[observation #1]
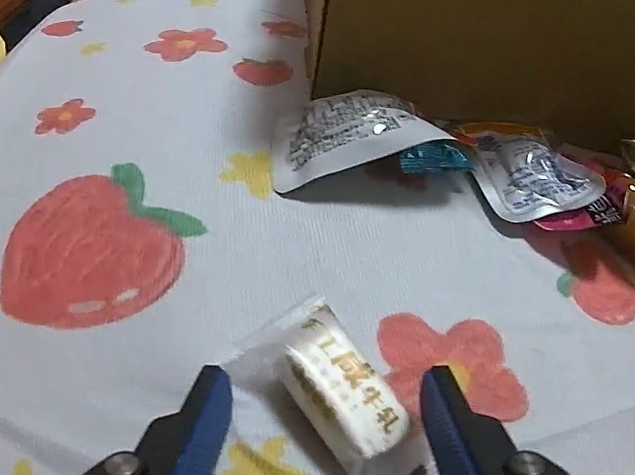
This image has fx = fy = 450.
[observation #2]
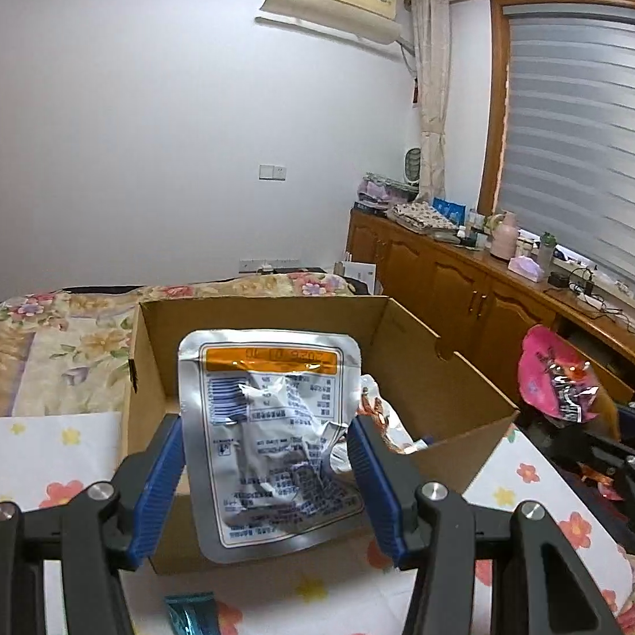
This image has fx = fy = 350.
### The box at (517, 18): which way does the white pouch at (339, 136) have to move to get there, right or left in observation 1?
Right

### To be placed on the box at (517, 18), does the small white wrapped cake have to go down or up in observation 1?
Up

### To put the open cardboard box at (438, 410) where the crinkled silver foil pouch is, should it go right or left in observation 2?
Left

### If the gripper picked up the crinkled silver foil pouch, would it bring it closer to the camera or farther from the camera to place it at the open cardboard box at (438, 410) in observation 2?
Farther

